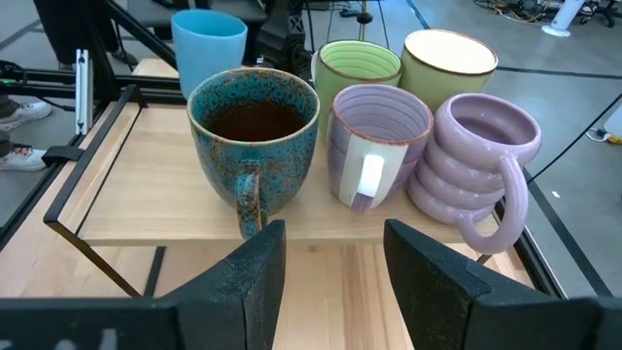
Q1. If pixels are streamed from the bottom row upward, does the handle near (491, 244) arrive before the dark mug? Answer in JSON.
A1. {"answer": "yes"}

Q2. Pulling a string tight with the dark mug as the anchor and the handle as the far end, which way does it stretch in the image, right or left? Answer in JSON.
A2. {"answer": "right"}

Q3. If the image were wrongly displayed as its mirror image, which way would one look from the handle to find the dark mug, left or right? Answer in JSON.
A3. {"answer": "right"}

